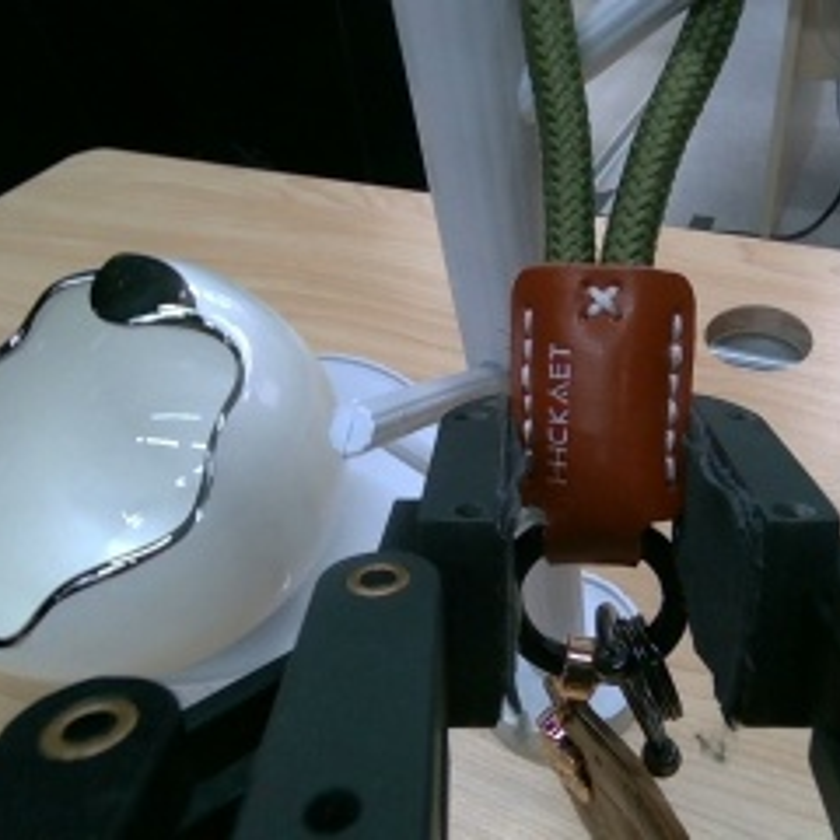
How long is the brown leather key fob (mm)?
36
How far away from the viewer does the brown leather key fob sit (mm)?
91
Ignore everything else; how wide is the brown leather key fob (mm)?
21
